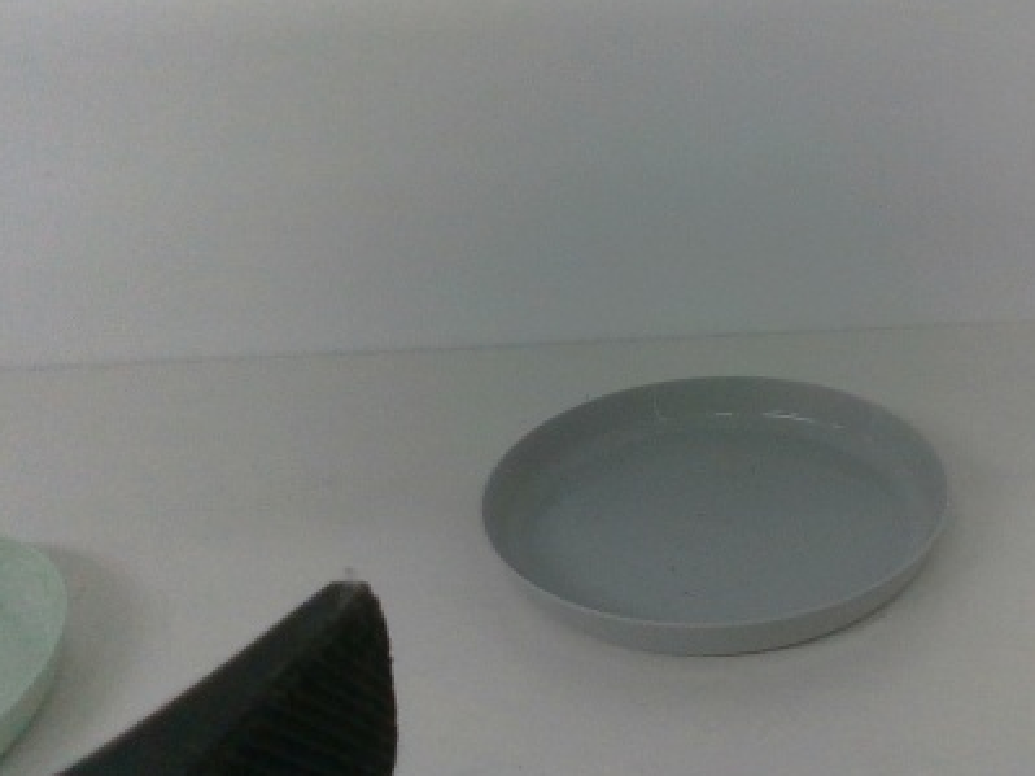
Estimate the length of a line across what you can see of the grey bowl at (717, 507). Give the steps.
Physical span ≈ 18.4 cm
Edges: (486, 515), (945, 515)
Span in pixels = 945 − 486 = 459 px
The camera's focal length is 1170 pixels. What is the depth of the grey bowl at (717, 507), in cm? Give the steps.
Distance from the camera = focal length × physical span / span in pixels = 1170 × 18.4 / 459 = 46.9 cm
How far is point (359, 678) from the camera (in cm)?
10.7
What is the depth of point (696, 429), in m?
0.548
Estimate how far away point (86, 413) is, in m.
0.607
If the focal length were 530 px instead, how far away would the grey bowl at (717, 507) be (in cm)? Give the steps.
Distance from the camera = focal length × physical span / span in pixels = 530 × 18.4 / 459 = 21.2 cm
